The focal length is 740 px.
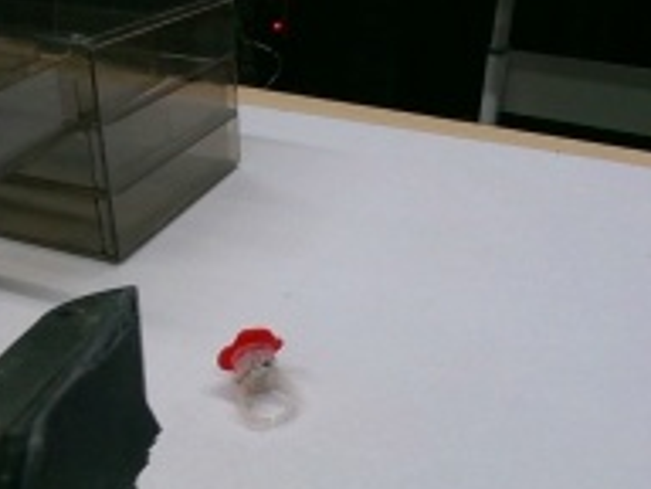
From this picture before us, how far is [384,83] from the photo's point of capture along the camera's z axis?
1717 mm

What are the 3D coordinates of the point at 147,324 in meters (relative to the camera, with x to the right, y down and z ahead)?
(-0.075, 0.034, 0.314)

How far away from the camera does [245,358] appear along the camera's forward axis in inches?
10.61

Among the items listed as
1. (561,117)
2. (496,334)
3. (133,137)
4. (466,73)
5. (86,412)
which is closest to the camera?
(86,412)

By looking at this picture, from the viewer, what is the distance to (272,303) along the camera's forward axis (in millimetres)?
330

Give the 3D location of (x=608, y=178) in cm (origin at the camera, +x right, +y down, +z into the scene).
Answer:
(17.9, -4.1, 46.3)

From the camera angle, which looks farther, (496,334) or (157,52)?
(157,52)

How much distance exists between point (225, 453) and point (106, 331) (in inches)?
6.96

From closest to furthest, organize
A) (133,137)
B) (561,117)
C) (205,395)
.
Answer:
(205,395) → (133,137) → (561,117)

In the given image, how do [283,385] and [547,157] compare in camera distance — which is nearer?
[283,385]

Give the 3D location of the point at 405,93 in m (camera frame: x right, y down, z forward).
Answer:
(0.188, -0.354, 1.755)

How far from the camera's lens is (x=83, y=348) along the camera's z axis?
0.256 feet

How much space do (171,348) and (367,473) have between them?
0.336ft

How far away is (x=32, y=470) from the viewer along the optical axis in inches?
2.53

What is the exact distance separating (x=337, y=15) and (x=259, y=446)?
5.244ft

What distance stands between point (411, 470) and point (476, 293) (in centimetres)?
11.9

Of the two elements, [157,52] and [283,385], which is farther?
[157,52]

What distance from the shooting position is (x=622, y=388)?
28.3 cm

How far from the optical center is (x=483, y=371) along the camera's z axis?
0.954 feet

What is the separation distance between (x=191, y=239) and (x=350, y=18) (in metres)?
1.436

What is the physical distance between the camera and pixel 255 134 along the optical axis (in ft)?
1.691

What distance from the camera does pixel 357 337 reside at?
30.9 centimetres

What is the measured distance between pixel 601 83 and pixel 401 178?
1.343m
